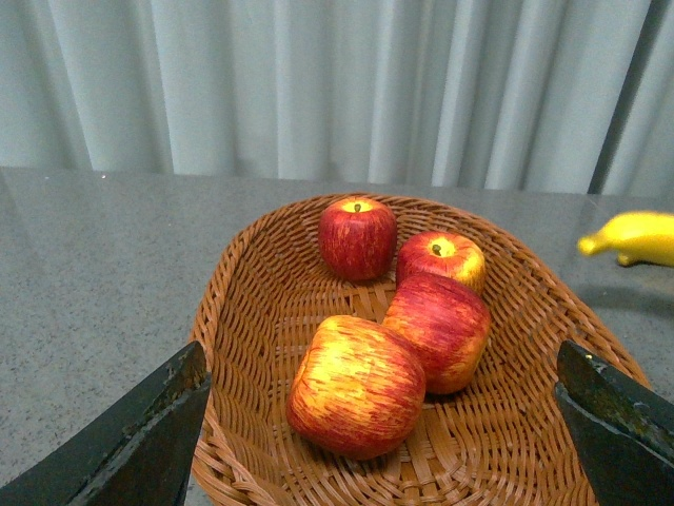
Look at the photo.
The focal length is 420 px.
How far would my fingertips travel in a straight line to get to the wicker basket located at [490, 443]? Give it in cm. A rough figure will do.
roughly 18 centimetres
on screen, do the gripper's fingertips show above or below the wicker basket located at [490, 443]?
above
